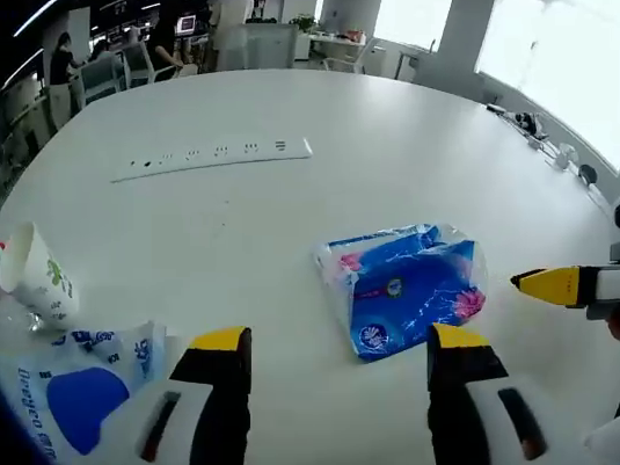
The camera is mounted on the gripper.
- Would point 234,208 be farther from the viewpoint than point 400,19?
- no
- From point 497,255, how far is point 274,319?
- roughly 25.7 cm
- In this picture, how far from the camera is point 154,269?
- roughly 18.5 cm
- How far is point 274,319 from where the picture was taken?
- roughly 17.2 cm
